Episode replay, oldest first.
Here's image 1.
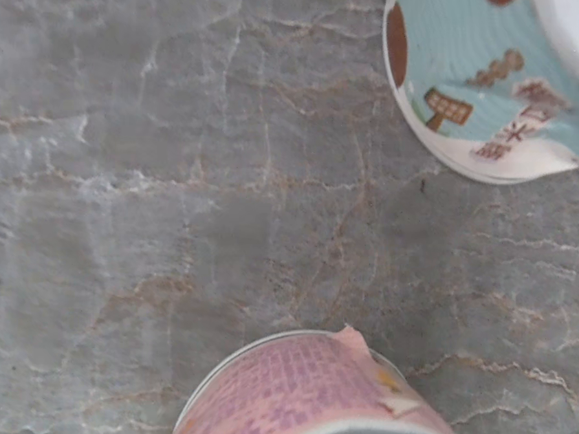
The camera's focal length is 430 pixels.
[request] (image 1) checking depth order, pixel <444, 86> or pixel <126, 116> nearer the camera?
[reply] pixel <444, 86>
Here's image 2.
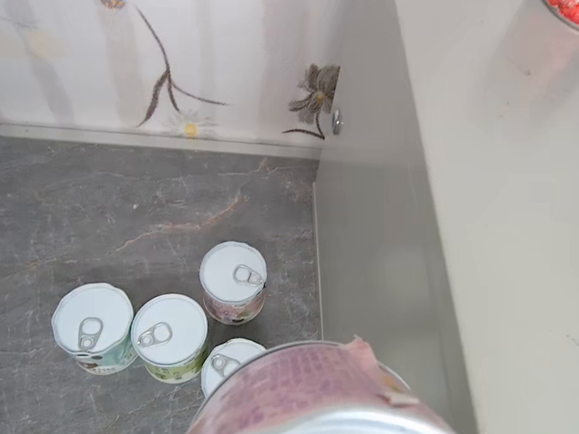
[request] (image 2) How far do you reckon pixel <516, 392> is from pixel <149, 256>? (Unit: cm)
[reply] 48.5
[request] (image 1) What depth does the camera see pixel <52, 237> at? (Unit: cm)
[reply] 11.6
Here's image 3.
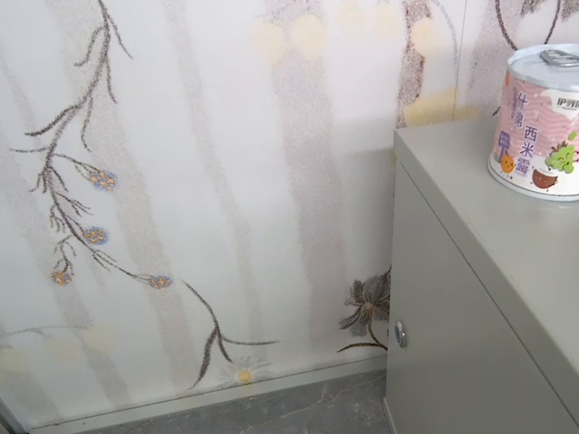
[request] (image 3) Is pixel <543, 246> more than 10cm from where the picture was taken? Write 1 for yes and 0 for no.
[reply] 1
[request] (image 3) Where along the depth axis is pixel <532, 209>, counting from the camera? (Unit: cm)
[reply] 23.9
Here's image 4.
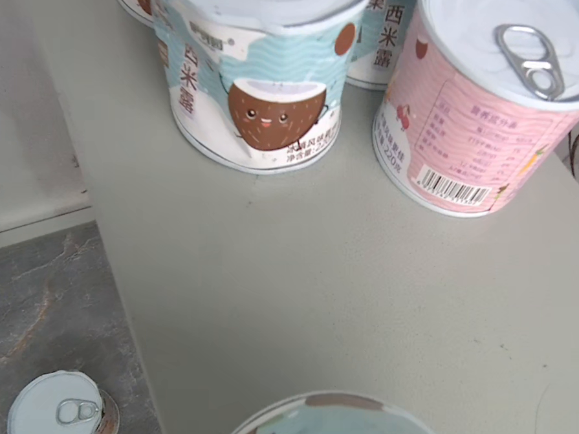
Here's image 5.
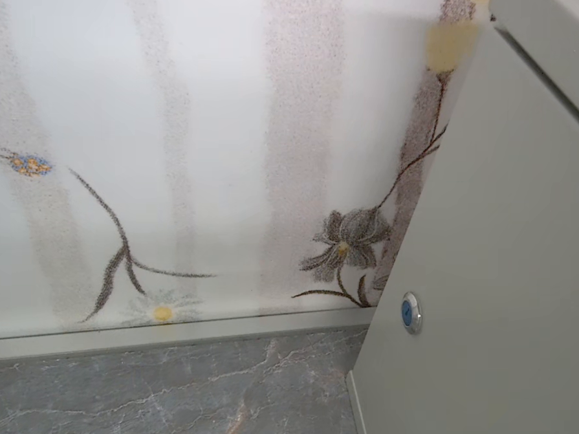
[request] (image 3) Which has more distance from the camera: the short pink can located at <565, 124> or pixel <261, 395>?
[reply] pixel <261, 395>
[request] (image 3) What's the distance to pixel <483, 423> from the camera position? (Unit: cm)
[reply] 23.9
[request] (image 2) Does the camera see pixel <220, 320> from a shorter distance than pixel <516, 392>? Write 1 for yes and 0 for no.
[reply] 0
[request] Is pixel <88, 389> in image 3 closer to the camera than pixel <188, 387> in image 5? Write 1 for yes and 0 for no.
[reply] 0
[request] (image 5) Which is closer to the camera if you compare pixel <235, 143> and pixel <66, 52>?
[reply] pixel <66, 52>
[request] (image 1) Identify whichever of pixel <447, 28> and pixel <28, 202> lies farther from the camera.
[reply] pixel <28, 202>
